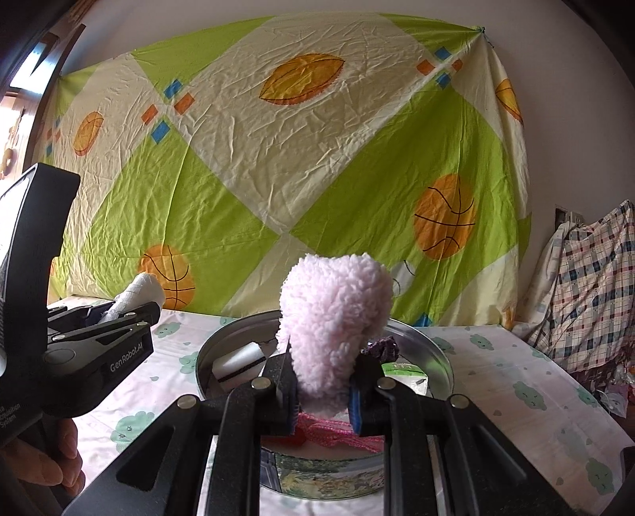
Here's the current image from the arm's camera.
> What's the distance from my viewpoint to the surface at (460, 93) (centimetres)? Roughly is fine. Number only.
34
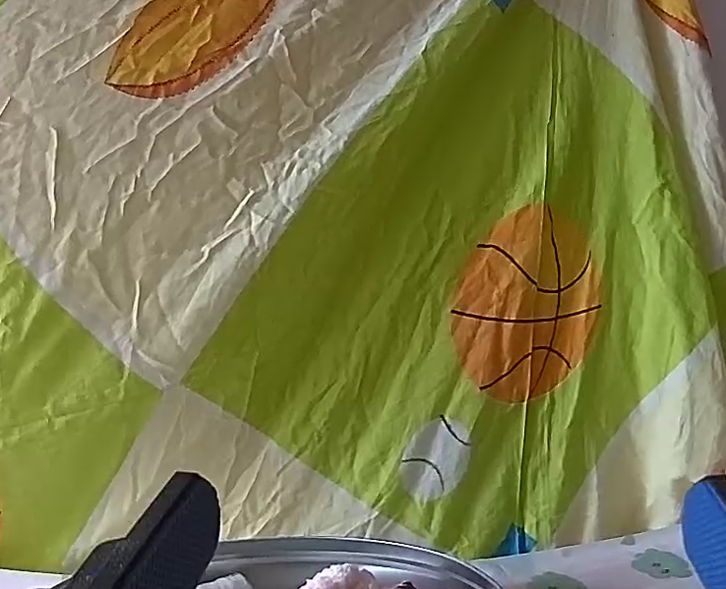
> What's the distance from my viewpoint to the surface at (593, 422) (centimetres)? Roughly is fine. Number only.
49
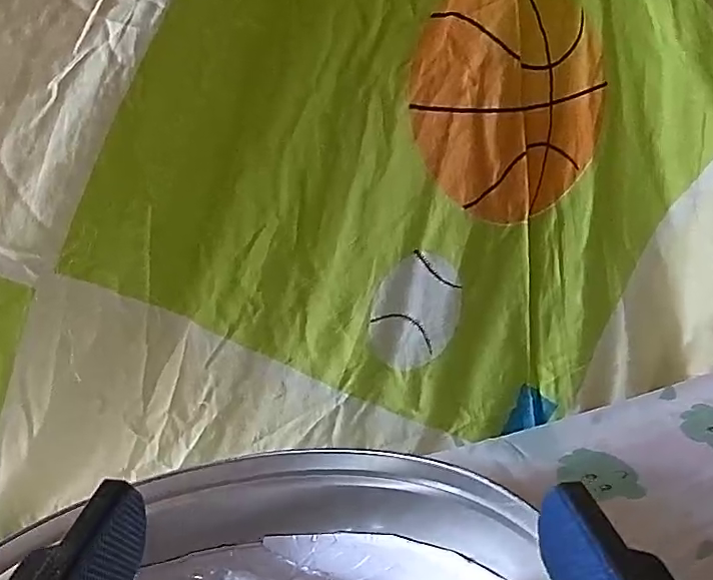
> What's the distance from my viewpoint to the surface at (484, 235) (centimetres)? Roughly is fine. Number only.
37
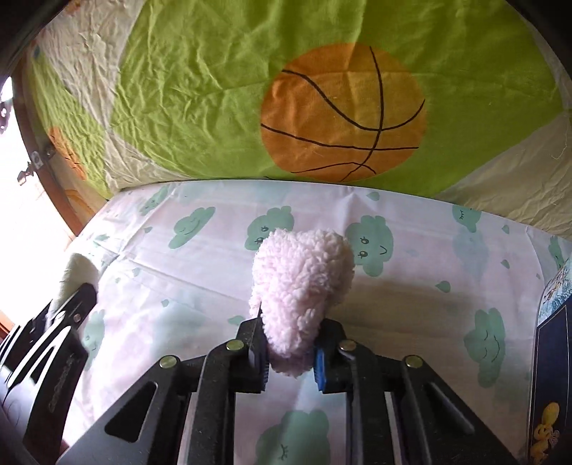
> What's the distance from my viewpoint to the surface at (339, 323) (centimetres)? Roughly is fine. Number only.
10
